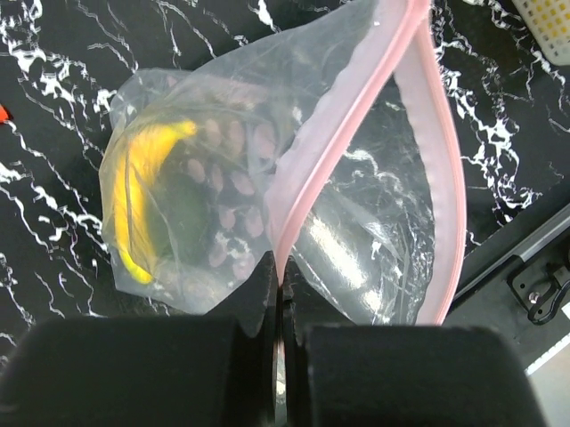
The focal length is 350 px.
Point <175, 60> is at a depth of 0.364 m.
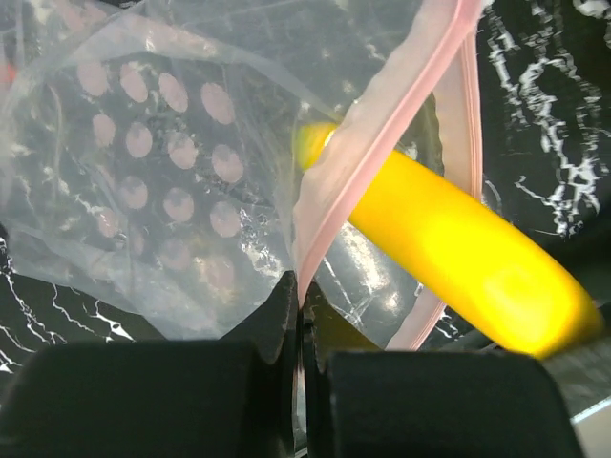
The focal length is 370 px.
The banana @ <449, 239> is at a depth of 0.129 m.
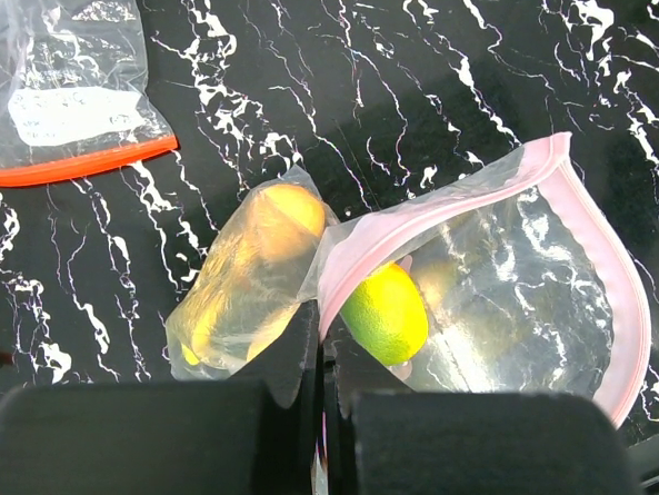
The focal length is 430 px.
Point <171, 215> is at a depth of 0.425 m.
